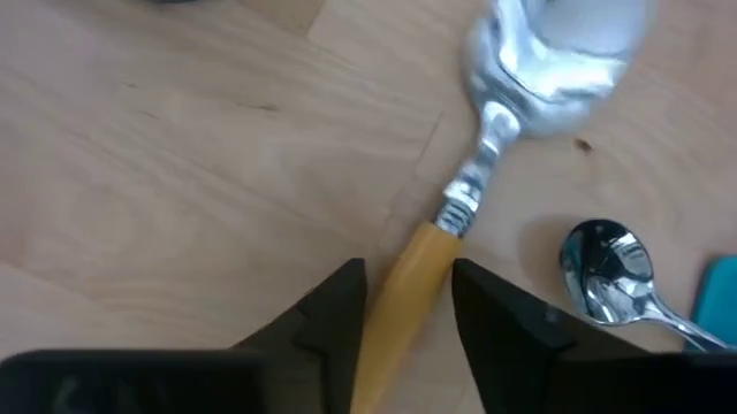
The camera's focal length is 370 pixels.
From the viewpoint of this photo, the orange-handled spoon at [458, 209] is 0.100 meters away.
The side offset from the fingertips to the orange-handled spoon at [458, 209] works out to 0.013 meters right.
